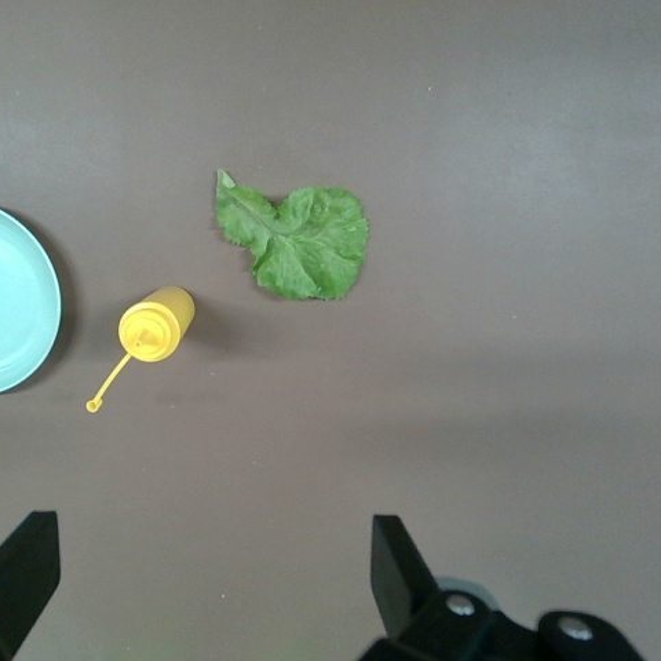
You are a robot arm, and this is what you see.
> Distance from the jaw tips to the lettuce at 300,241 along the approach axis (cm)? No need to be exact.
38 cm.
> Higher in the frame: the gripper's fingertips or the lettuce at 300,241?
The lettuce at 300,241.
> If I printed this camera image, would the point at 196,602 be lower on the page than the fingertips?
Yes.
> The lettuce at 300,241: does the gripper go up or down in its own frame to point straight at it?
Up.
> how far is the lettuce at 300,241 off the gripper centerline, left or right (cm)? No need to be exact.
Right 6 cm.
